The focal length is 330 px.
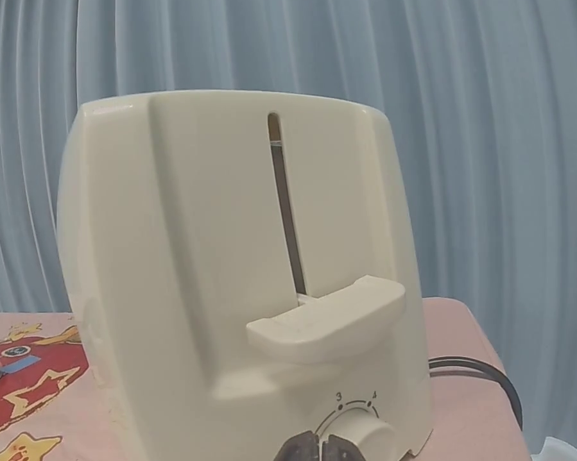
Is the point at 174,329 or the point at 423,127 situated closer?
the point at 174,329

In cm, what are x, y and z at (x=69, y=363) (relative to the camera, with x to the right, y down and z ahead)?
(-24.6, 14.0, 31.8)

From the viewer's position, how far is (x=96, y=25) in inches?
41.72

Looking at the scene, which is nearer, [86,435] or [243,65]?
[86,435]

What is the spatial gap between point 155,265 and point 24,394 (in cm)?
31.7

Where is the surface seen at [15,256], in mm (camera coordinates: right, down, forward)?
(-1367, 97, 1420)

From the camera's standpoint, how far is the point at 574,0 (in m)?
0.600

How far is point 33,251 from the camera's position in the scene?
53.08 inches

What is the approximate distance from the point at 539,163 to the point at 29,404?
1.028 meters

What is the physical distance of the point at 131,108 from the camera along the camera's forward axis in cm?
7.9

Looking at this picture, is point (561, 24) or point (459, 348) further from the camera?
point (561, 24)

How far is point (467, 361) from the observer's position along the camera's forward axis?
0.613 feet

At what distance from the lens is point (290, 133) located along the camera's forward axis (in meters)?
0.105

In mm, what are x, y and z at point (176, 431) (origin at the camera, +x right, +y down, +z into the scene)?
(-31, 52, 77)

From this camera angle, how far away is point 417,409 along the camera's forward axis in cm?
12.9

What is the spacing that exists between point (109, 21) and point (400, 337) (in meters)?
1.431

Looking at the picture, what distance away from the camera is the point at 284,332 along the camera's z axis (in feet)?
0.274

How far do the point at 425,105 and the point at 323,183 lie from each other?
0.814 m

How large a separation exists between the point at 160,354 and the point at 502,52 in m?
0.972

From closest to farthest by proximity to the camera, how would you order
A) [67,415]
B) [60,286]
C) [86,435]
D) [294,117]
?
[294,117] < [86,435] < [67,415] < [60,286]

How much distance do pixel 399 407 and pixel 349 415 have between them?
0.031 metres

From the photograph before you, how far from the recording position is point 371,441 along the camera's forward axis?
9.3 centimetres

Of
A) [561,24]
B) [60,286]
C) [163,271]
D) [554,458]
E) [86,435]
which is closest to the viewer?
[163,271]
